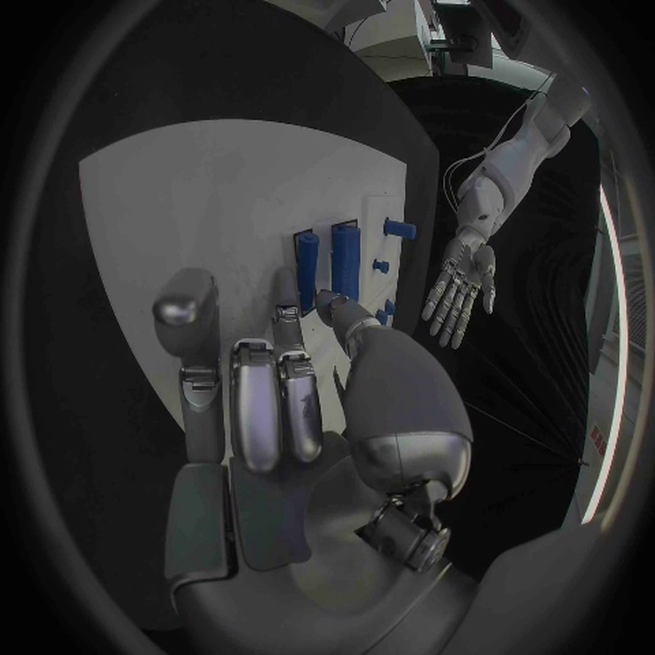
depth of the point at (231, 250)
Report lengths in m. 0.106 metres
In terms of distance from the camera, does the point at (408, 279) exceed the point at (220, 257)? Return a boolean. True
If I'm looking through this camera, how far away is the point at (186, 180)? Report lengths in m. 0.072 metres
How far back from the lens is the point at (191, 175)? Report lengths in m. 0.073 metres
